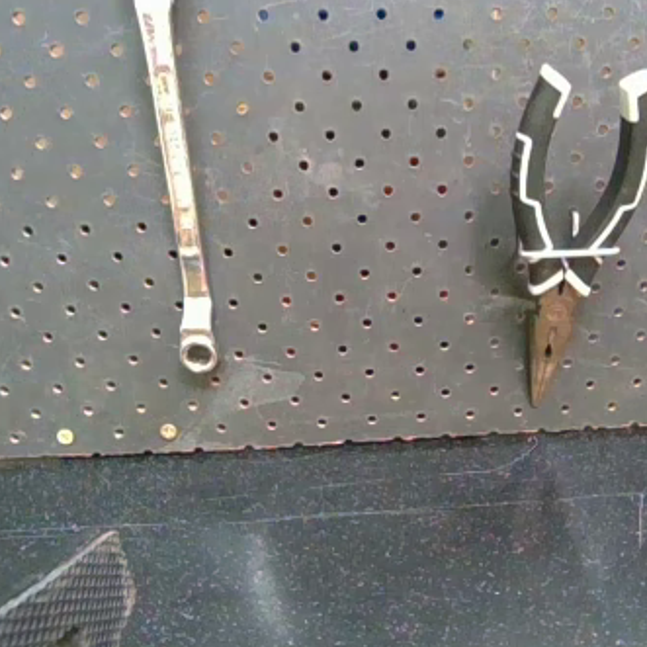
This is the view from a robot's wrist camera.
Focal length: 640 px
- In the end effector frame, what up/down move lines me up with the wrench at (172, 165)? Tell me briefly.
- Roughly 1.4cm up.
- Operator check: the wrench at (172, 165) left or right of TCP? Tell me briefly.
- Left, that's it.
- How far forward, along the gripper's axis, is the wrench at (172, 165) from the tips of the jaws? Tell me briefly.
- 20.7cm from the fingertips.
